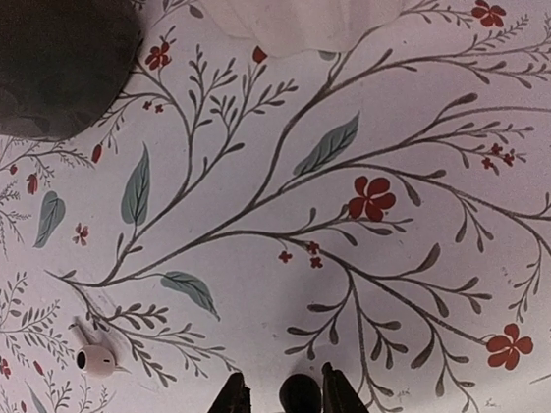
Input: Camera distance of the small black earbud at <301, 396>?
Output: 0.105 m.
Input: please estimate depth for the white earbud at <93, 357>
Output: 0.118 m.
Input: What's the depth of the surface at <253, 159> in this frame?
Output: 0.117 m.
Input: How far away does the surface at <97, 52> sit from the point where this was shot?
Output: 0.107 m.
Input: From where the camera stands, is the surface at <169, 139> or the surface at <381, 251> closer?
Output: The surface at <381, 251>.
